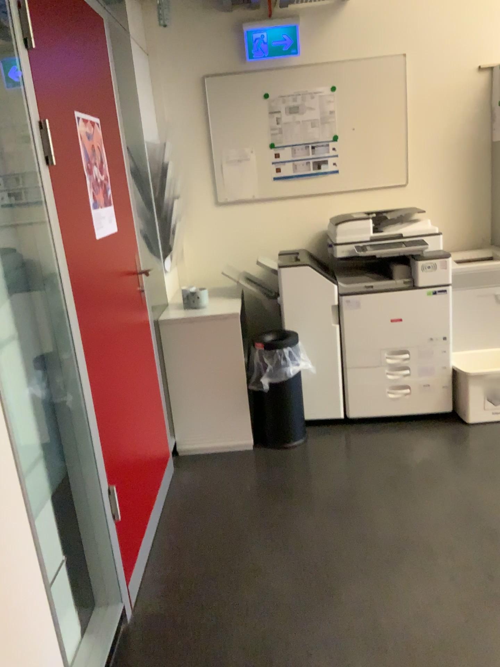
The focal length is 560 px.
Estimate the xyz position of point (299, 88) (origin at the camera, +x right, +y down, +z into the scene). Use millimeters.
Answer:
(304, -1425, 3346)

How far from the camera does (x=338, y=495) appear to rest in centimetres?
251

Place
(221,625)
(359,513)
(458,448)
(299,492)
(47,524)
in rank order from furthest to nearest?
(458,448), (299,492), (359,513), (221,625), (47,524)

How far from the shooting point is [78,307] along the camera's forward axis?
1.73 m

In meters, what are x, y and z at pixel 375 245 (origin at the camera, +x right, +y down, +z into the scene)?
(0.72, -0.46, 3.18)

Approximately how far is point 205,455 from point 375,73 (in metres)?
2.44

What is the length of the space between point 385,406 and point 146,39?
247 centimetres

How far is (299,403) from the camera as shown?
300cm

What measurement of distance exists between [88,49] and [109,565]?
71.8 inches

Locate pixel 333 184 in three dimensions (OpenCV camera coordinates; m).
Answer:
(0.53, -0.88, 3.49)

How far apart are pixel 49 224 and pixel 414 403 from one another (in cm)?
228

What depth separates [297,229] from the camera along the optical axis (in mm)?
3574

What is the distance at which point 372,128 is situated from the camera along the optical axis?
11.1 ft

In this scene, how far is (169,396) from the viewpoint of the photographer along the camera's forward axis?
2.95 m

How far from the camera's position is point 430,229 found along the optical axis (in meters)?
3.16

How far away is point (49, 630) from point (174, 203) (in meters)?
2.68

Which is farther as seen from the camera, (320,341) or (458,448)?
(320,341)

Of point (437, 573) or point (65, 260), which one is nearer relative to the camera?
point (65, 260)

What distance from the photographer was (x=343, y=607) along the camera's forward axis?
1.87 m

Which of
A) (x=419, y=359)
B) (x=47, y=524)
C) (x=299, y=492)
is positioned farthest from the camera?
(x=419, y=359)

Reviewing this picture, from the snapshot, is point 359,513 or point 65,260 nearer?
point 65,260

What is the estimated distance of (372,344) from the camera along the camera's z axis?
10.0 ft

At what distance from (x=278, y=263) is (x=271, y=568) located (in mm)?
1843
